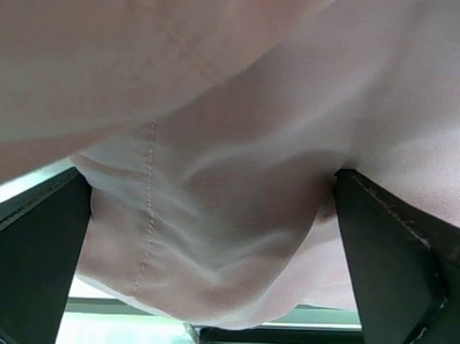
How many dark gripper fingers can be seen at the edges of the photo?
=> Two fingers
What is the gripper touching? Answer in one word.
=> Fabric
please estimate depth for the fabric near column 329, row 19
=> 10.2 centimetres
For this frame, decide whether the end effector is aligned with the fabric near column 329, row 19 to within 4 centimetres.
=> no
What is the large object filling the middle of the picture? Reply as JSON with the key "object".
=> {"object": "pinkish-grey cloth"}
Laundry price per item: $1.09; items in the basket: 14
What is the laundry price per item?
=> The laundry price per item is $1.09.
